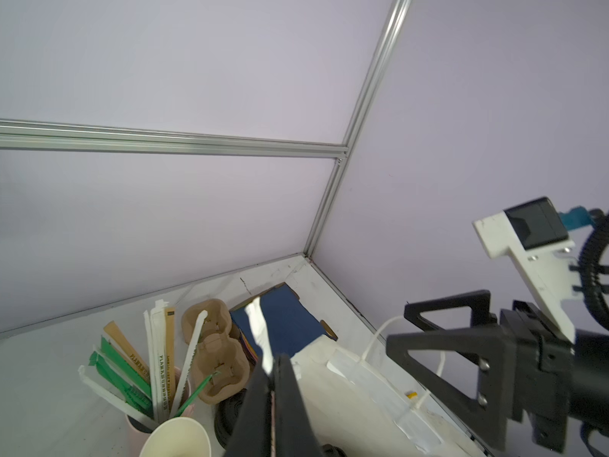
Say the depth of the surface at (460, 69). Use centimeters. 61.2 centimeters
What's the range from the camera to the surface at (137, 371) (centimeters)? 36.6 centimeters
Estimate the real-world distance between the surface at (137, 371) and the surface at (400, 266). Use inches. 26.9 inches
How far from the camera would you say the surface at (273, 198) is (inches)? 30.2 inches
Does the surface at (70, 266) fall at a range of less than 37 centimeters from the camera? no
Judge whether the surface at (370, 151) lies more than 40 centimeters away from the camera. yes
